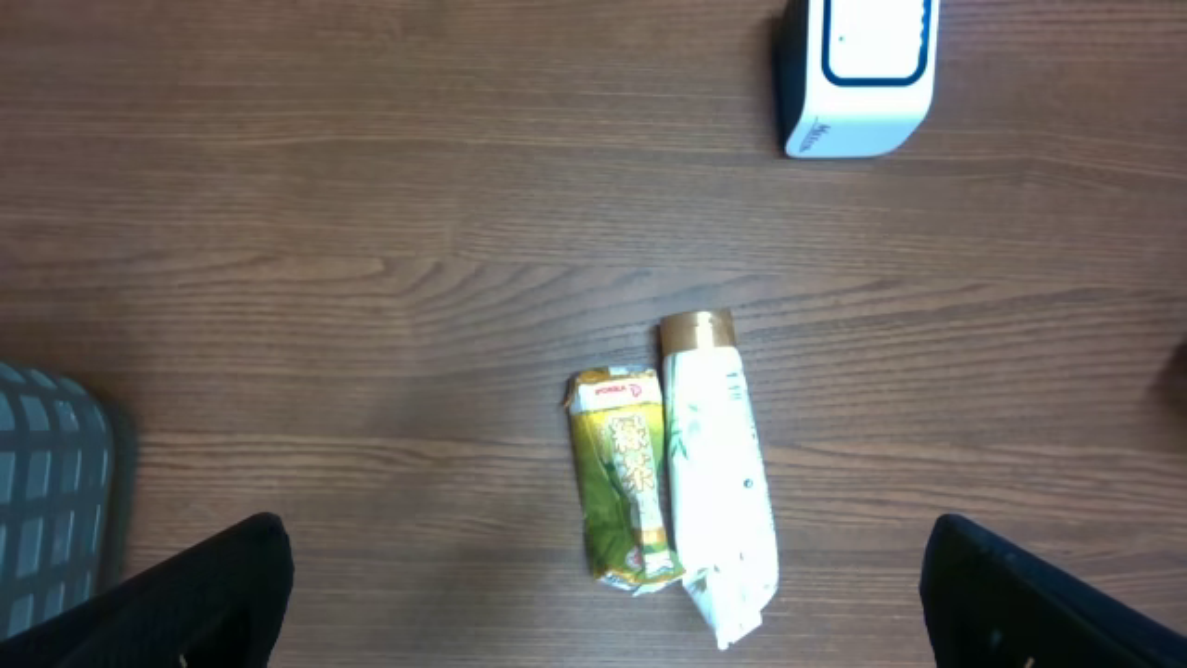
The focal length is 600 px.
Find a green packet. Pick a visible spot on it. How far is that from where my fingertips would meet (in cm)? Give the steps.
Where the fingertips would meet: at (591, 549), depth ≈ 9.5 cm
Green packet: at (616, 399), depth ≈ 37.3 cm
Forward = object depth − fingertip depth = 37.3 − 9.5 = 27.8 cm
Right of the fingertips ≈ 1.3 cm
Down from the fingertips ≈ 0.5 cm
Distance = √(forward² + right² + down²) = √(27.8² + 1.3² + 0.5²) = 27.8 cm
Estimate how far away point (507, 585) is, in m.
0.39
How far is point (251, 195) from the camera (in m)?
0.42
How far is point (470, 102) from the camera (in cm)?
43.7
